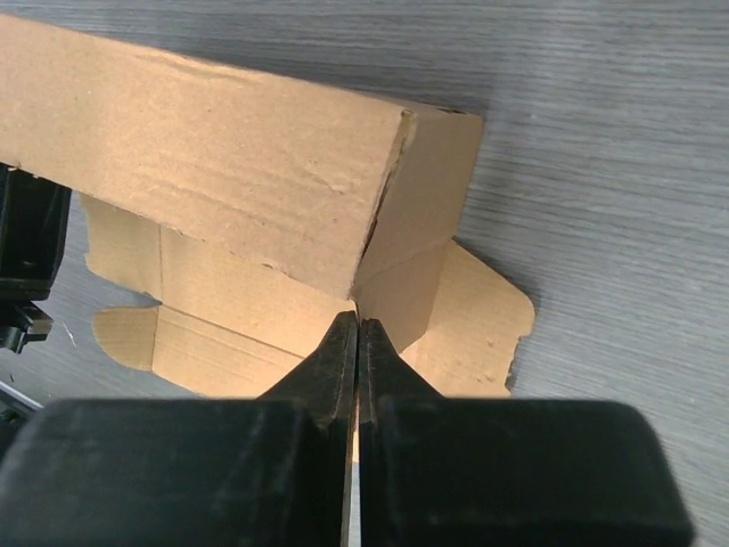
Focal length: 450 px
8 centimetres — is the surface at <583, 303> closer than that to the camera?
Answer:
no
40 centimetres — is the surface at <221, 291> closer than that to the camera?
Answer:
yes
30 centimetres — is the surface at <287, 86> closer than that to the camera?
Answer:
yes
7 centimetres — is the surface at <243, 473> closer than that to the camera?
Answer:
yes
